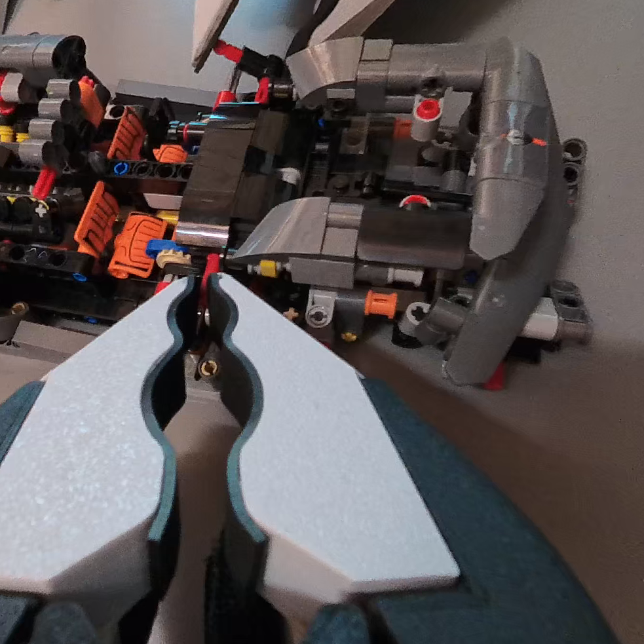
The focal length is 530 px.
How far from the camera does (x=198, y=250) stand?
154 mm

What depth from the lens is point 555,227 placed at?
0.161 meters

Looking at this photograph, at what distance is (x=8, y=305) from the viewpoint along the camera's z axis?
0.540 ft

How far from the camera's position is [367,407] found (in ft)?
0.303

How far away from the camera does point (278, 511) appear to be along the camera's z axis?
71mm

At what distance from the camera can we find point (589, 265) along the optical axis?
189mm

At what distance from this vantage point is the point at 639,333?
0.179 m

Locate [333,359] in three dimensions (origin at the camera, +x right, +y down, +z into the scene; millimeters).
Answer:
(1, 7, 103)

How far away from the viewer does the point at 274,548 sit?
6.7 centimetres

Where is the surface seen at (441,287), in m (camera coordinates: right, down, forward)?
(0.029, -0.009, 0.151)

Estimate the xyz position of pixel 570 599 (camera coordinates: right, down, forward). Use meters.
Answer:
(0.027, 0.032, 0.069)

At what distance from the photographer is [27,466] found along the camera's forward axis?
0.228ft
